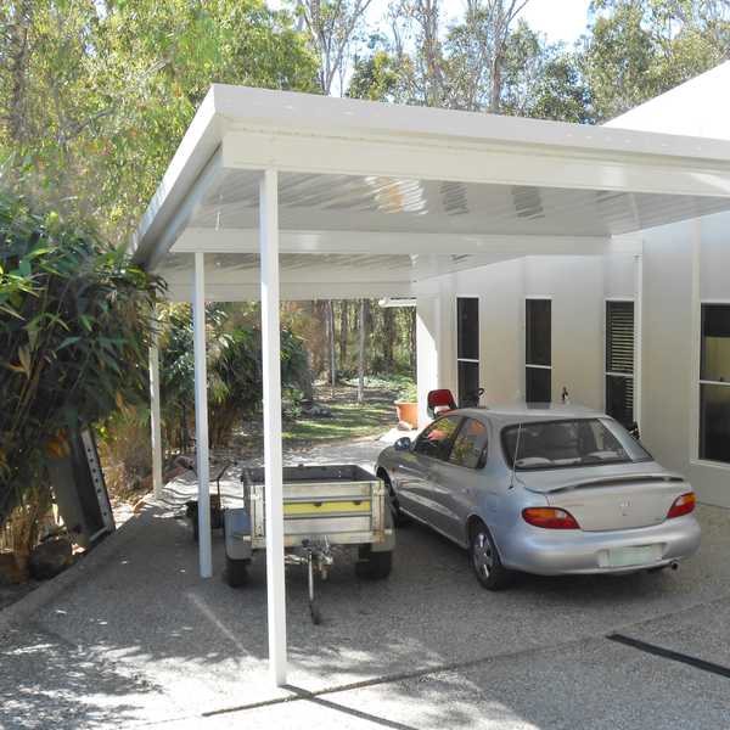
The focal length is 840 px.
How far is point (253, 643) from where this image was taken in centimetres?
580

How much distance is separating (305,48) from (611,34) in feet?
39.5

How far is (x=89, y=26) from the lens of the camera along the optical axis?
49.8 ft

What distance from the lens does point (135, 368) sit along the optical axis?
7.82m

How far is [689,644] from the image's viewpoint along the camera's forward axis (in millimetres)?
5508

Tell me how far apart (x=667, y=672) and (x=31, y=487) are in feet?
18.3

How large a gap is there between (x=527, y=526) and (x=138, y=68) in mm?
12472

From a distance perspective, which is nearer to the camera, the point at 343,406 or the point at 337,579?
the point at 337,579

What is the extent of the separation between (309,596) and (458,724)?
2087 millimetres

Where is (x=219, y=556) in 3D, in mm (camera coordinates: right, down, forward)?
(-1421, 1873, 8258)

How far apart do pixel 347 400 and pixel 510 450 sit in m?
21.1

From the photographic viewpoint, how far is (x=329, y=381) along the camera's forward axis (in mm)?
32594

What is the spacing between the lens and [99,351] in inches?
273

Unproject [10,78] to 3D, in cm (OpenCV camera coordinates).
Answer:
(-578, -467, 1377)

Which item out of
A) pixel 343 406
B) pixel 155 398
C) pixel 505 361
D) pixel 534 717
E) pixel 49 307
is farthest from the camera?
pixel 343 406

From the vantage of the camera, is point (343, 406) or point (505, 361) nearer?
point (505, 361)

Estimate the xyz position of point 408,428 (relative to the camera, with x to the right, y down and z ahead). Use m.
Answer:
(0.94, 1.39, 18.36)

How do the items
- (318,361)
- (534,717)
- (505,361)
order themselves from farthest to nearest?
1. (318,361)
2. (505,361)
3. (534,717)

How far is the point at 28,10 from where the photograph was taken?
1297 centimetres

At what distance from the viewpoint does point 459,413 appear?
798cm

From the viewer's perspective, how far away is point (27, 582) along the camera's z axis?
8.03 meters

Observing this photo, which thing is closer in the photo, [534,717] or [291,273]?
[534,717]

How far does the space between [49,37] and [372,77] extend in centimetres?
1631
